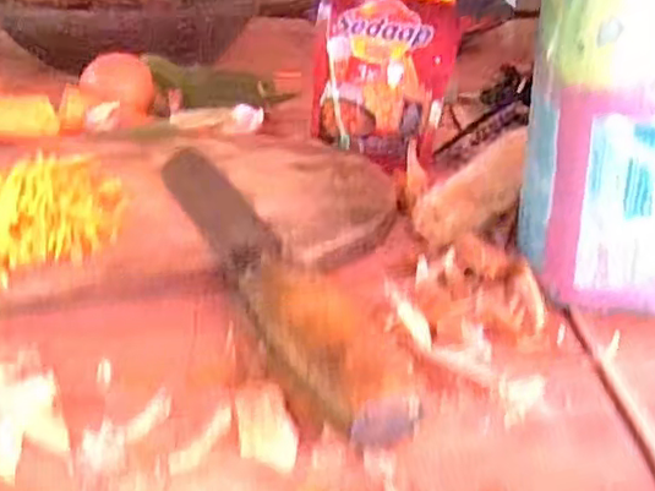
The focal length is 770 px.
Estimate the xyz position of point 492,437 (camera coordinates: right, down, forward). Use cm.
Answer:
(5.0, 5.8, 23.2)

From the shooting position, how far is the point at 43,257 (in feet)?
0.968

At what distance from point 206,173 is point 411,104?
12.3 cm

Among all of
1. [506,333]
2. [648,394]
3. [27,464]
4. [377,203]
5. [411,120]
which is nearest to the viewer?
[27,464]

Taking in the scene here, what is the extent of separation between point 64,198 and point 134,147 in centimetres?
10.2

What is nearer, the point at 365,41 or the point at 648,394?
the point at 648,394

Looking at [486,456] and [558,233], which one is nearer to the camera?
[486,456]

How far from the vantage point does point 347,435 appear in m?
0.210

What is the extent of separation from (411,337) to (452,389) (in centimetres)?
2.5

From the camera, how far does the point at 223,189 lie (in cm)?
36.4

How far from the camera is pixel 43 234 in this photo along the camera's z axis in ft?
0.995

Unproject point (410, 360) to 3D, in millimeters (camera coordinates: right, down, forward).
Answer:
(28, 39, 259)

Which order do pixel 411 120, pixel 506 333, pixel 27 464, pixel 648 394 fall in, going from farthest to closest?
pixel 411 120 → pixel 506 333 → pixel 648 394 → pixel 27 464

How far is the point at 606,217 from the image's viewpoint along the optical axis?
276 mm

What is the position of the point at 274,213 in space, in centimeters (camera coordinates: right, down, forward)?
(-2.3, -1.4, 34.1)

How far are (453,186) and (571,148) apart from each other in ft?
0.242

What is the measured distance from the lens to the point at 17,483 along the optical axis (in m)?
0.208

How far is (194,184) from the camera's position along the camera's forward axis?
36.7 centimetres

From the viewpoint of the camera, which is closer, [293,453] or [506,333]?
[293,453]

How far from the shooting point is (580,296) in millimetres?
294

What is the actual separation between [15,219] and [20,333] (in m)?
0.061

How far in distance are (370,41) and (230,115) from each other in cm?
9.7

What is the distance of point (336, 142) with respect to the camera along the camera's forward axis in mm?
451
